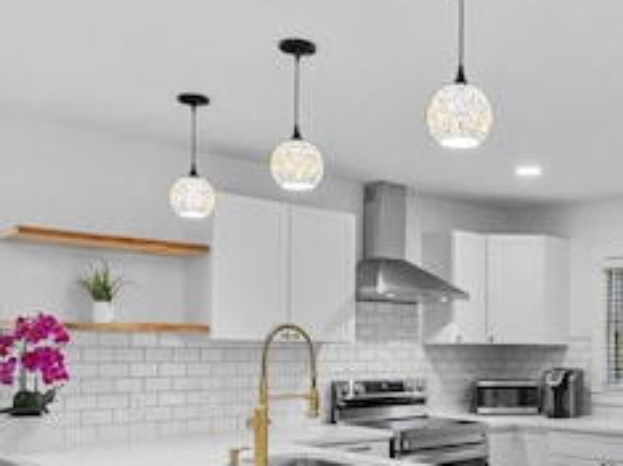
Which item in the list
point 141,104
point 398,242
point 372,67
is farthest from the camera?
point 398,242

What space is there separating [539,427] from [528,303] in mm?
890

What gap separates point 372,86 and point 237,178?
1.44m

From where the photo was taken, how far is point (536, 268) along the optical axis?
5442 millimetres

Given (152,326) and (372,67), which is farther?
(152,326)

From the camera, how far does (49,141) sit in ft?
13.5

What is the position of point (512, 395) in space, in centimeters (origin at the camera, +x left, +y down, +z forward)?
(-136, 109, 543)

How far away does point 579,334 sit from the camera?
5.50m

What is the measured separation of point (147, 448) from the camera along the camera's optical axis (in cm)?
379

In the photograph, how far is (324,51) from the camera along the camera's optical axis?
3.06m

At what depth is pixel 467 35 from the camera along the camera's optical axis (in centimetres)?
283

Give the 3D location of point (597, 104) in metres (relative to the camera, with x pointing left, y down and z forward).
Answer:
(-1.21, -0.54, 3.48)

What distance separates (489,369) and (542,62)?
324 centimetres

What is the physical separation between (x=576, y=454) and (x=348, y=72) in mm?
2754

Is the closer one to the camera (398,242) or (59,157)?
(59,157)

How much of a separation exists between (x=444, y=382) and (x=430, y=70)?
2.91 metres

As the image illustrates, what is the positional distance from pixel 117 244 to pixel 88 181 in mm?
409

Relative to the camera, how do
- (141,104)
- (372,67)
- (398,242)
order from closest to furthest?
(372,67) → (141,104) → (398,242)

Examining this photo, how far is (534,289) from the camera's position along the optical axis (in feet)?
17.8

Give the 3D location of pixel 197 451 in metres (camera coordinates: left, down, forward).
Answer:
(0.47, 0.94, 3.64)

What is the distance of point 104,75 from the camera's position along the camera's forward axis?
3.44 metres

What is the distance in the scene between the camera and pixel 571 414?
520cm

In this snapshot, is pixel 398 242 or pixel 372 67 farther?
pixel 398 242
